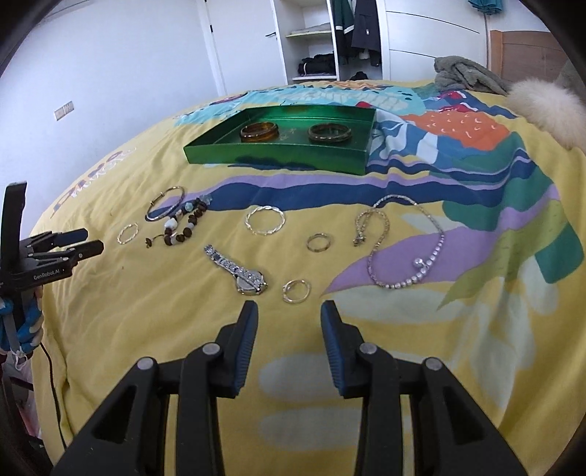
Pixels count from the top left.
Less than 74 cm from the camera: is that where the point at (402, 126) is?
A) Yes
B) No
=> A
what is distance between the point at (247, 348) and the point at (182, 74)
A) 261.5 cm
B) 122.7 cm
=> A
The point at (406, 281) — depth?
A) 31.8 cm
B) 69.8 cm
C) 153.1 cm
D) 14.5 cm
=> D
